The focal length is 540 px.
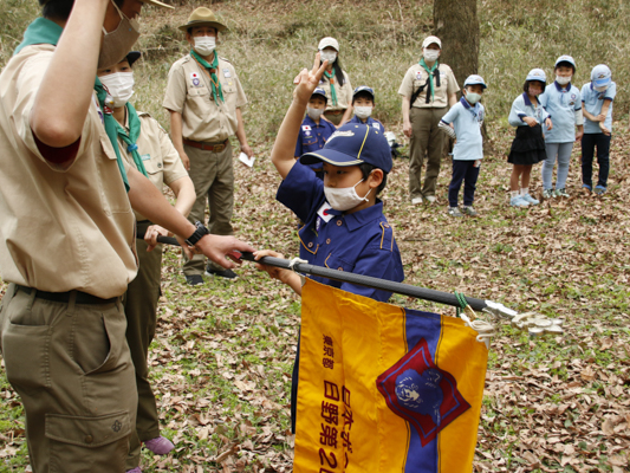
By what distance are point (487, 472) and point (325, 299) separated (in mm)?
2167

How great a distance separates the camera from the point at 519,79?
1604 centimetres

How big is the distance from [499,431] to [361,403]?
2302 mm

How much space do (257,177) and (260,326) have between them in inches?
249

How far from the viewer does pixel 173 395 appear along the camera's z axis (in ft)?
15.0

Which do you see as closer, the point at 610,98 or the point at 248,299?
the point at 248,299

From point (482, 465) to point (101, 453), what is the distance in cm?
281

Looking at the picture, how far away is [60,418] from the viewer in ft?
6.63

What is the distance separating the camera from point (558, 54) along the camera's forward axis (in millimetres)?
18033

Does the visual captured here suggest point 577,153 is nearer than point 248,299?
No

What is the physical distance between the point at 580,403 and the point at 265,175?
856 centimetres

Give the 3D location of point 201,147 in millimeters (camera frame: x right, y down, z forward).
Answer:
(-1481, -1165, 6977)

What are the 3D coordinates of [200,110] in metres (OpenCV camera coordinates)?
(-1.48, -1.62, 6.89)

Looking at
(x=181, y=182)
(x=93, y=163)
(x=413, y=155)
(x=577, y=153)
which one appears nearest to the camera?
(x=93, y=163)

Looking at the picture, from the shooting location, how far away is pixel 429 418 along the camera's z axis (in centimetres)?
215

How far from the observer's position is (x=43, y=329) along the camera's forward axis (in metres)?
1.99

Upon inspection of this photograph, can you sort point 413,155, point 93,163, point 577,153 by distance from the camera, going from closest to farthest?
point 93,163
point 413,155
point 577,153

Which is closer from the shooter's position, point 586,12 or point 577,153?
point 577,153

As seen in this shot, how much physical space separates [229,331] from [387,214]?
4.67 meters

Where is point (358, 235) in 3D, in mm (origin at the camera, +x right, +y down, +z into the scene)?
(234, -3, 2871)

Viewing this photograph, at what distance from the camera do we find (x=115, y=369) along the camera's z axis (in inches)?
83.7

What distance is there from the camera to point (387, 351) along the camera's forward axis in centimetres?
227

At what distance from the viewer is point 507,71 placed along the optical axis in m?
16.5
